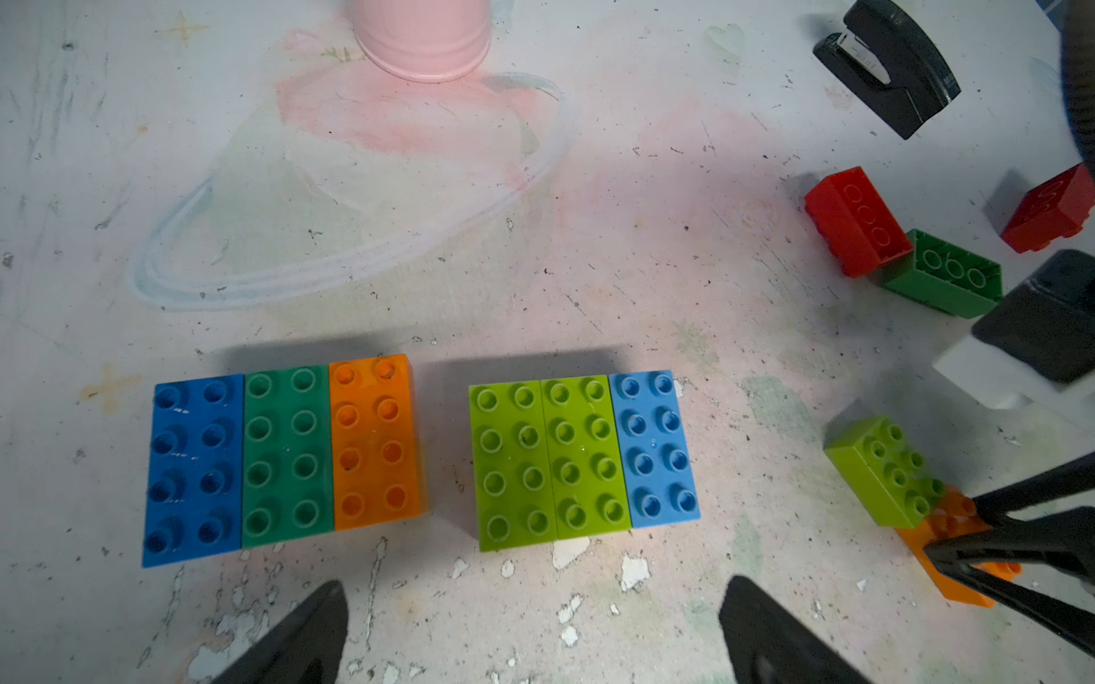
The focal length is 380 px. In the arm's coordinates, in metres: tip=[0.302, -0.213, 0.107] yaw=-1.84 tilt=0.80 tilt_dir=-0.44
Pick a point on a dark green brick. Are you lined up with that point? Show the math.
Dark green brick: at (948, 272)
Where the gripper would land, going straight down: (510, 552)
Error right in the image ~ 0.280 m
Error up in the image ~ 0.146 m
Image right, in the arm's axes = (cos(yaw), sin(yaw)) = (cos(-1.84), sin(-1.84)) = (-0.266, -0.964)
Image up, in the arm's axes = (-sin(yaw), cos(yaw)) = (0.964, -0.266)
Move = error right * image right + error up * image up = 0.280 * (-0.266, -0.964) + 0.146 * (0.964, -0.266) = (0.066, -0.309) m
New position = tip + move = (0.302, -0.213) + (0.066, -0.309) = (0.368, -0.522) m
Distance to move = sqrt(0.066**2 + (-0.309)**2) = 0.316 m
Lined up (within 0.02 m)? 0.316 >= 0.02, so no
